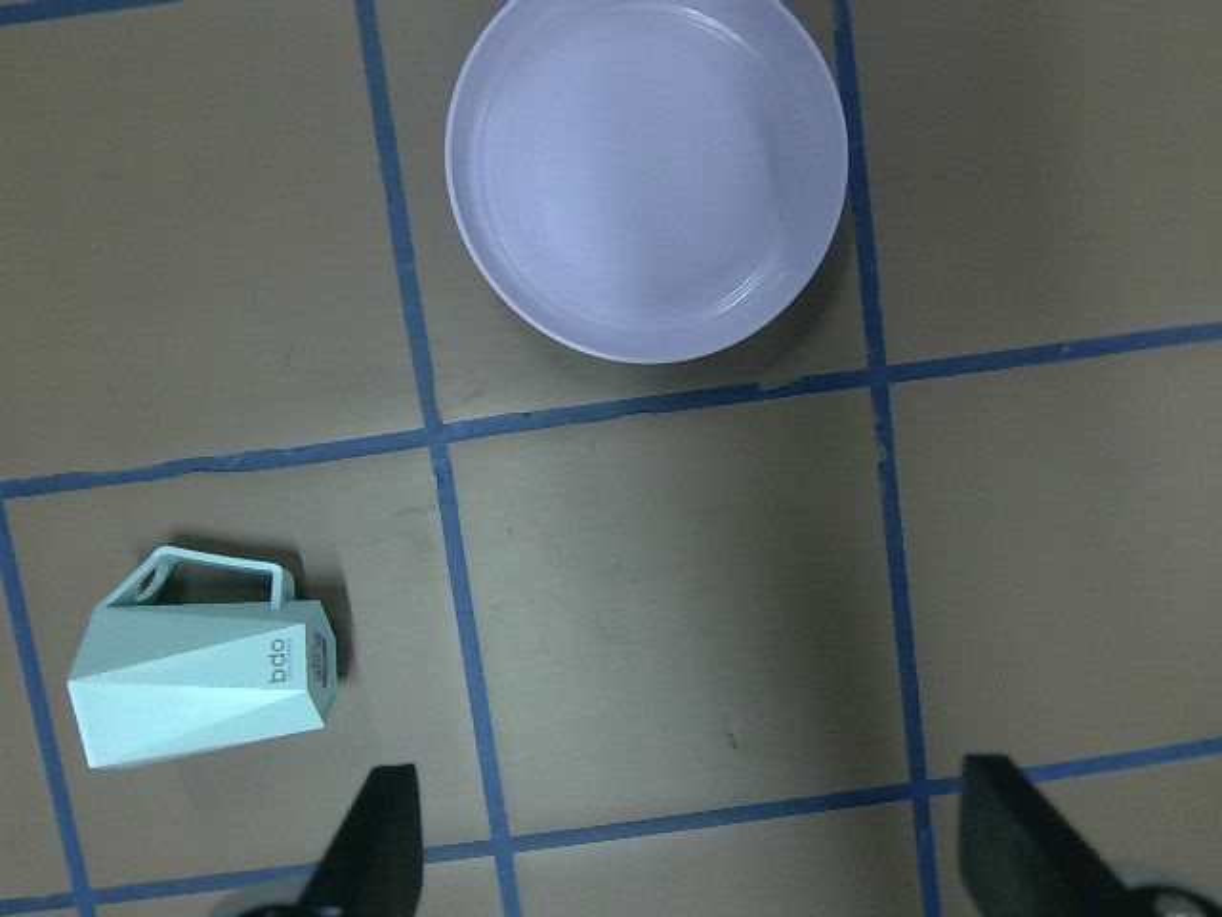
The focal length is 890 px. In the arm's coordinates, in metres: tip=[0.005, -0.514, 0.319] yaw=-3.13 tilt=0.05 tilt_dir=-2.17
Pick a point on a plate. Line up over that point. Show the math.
Plate: pixel (646, 151)
Spot straight below the gripper: (627, 522)
Gap right in the picture ≈ 0.012 m
Gap up in the picture ≈ 0.195 m
Picture right, in the arm's axes = (cos(yaw), sin(yaw)) = (cos(-3.13), sin(-3.13)) = (-1.000, -0.012)
Picture up, in the arm's axes = (-sin(yaw), cos(yaw)) = (0.012, -1.000)
Move = gap right × picture right + gap up × picture up = 0.012 × (-1.000, -0.012) + 0.195 × (0.012, -1.000) = (-0.010, -0.195) m
New position = tip + move = (0.005, -0.514) + (-0.010, -0.195) = (-0.005, -0.709) m
Length of the move = √((-0.010)² + (-0.195)²) = 0.195 m
Lined up before the move (within 0.02 m)? 0.195 ≥ 0.02, so no
